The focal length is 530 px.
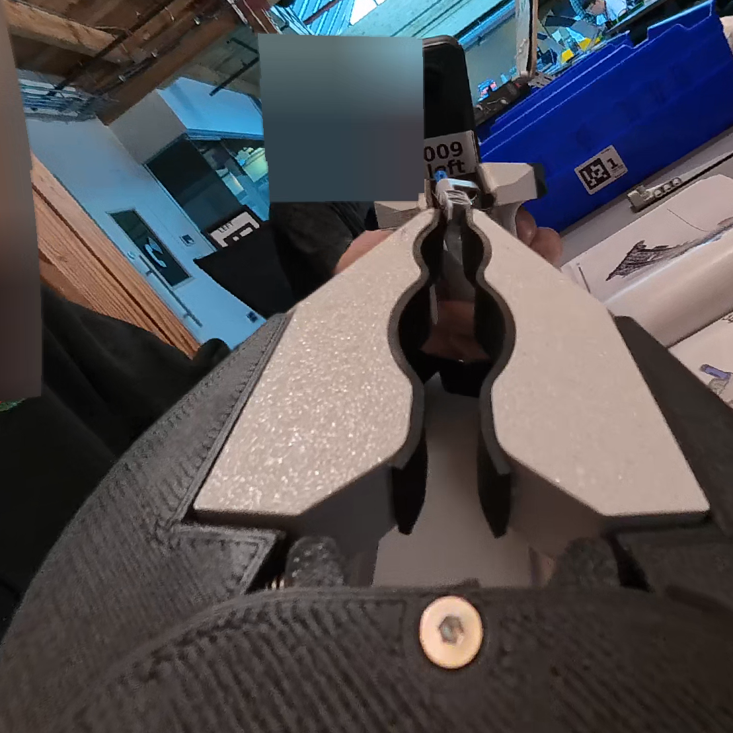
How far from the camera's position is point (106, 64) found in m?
4.715

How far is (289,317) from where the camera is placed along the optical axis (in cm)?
9.7

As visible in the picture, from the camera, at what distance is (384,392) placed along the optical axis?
3.24 inches

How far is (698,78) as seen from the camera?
1.230 ft

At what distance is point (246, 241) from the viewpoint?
132.0 centimetres

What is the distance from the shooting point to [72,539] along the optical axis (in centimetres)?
7.2

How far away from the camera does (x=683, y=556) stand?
0.060 meters

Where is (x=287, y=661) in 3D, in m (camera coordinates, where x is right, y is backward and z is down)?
(-0.006, -0.056, 0.025)

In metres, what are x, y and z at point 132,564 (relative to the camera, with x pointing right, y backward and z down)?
(-0.024, -0.069, 0.020)

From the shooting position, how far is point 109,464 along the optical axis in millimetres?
359

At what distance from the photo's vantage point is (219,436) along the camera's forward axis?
80 millimetres

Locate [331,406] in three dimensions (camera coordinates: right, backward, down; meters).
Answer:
(-0.004, -0.081, 0.004)
